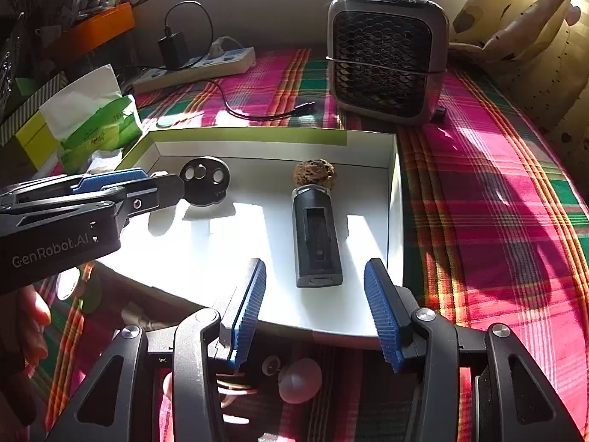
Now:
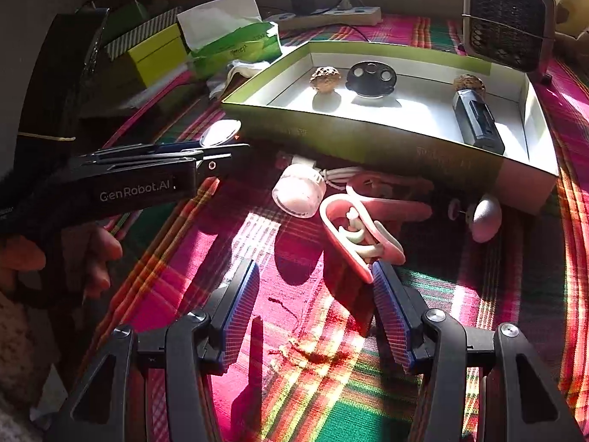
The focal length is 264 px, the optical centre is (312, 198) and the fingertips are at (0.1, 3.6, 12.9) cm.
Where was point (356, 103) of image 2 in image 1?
[188, 218]
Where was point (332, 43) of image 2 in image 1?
[174, 129]
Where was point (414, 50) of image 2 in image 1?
[258, 129]
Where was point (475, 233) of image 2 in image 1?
[286, 399]
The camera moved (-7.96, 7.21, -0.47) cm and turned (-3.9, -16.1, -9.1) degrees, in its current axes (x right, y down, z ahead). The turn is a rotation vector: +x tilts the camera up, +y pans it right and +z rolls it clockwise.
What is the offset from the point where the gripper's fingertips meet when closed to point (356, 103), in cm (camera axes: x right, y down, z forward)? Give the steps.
Same point in image 1: (188, 218)
Lens distortion: too large to triangulate
Depth by eye ~ 22.1 cm
Right of the camera ~ 3.9 cm
Down from the camera ~ -8.4 cm
From the fingertips = (right, down, depth) - fingertips = (3.9, -8.4, 22.1) - (0.1, 3.6, 12.9) = (3.8, -12.0, 9.2) cm
Between the fingers? no
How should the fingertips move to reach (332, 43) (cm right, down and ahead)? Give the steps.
Same point in image 1: (174, 129)
Lens distortion: too large to triangulate
Depth by eye ~ 25.5 cm
Right of the camera ~ 2.3 cm
Down from the camera ~ -17.1 cm
From the fingertips = (right, down, depth) - fingertips = (2.3, -17.1, 25.5) - (0.1, 3.6, 12.9) = (2.2, -20.7, 12.6) cm
Between the fingers? no
